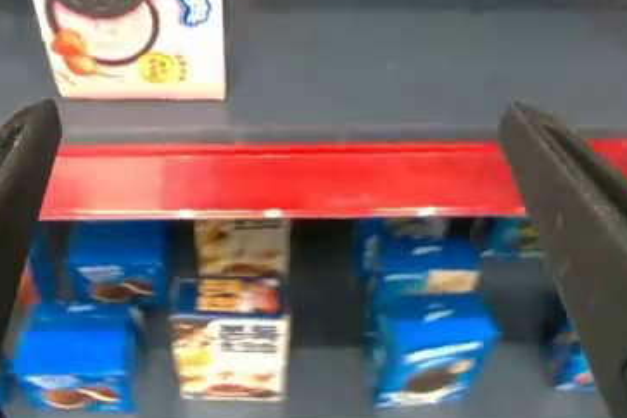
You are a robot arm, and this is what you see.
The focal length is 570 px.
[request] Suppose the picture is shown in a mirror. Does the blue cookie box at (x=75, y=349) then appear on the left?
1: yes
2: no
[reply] 2
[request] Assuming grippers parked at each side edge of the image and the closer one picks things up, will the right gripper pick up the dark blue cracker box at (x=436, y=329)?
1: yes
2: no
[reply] 1
